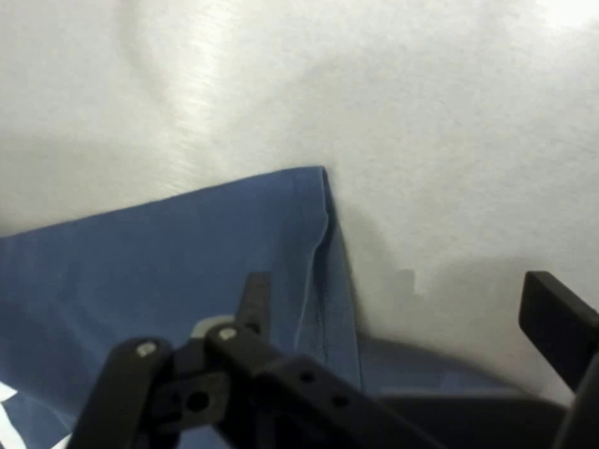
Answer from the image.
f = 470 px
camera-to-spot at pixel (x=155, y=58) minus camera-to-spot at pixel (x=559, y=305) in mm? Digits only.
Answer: 126
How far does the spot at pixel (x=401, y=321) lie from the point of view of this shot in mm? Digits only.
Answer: 269
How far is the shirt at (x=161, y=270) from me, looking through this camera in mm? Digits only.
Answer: 282
